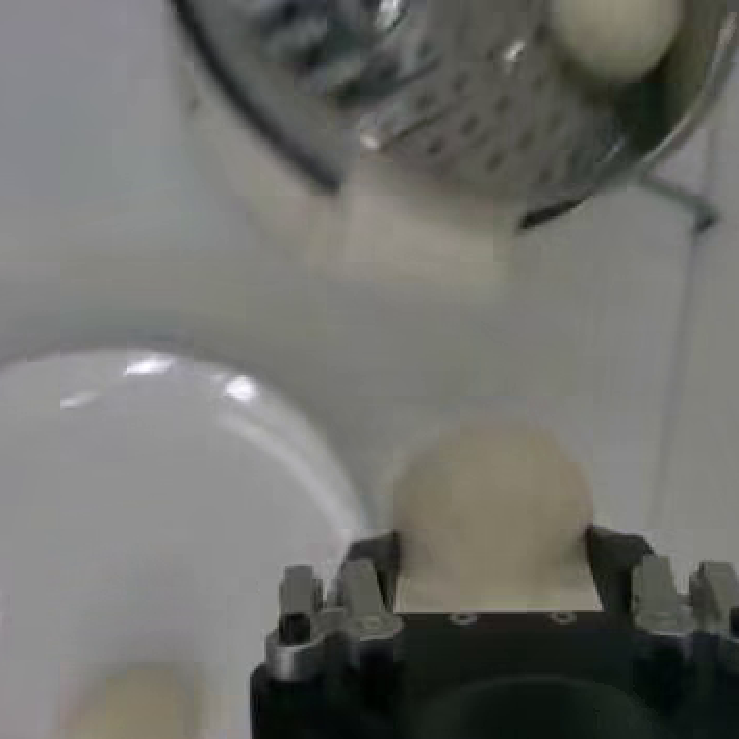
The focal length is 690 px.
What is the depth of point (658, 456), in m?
0.594
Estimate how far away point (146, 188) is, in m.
0.441
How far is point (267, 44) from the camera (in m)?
0.320
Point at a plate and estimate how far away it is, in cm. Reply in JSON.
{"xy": [69, 531], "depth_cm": 41.9}
